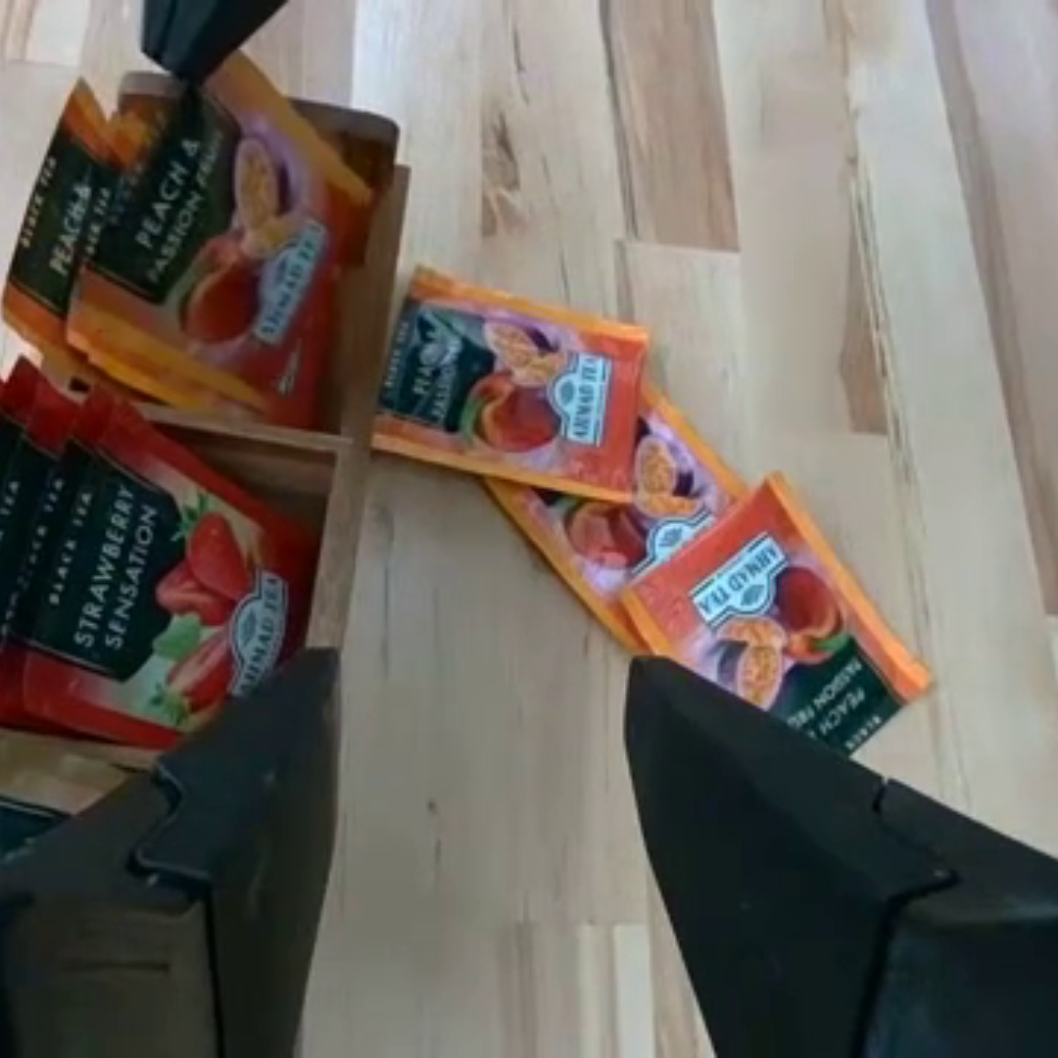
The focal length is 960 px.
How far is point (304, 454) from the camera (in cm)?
22.4
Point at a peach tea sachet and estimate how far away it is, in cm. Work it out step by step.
Position in the image: (747, 606)
Opposite edges: (697, 536), (856, 748)
Span in pixels = sqrt((856 - 697)**2 + (748 - 536)**2) = 265 px
Actual span ~ 7.5 cm
Depth = focal length * actual span / span in pixels = 960 * 7.5 / 265 = 27.2 cm
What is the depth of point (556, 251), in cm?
30.8
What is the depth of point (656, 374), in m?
0.30
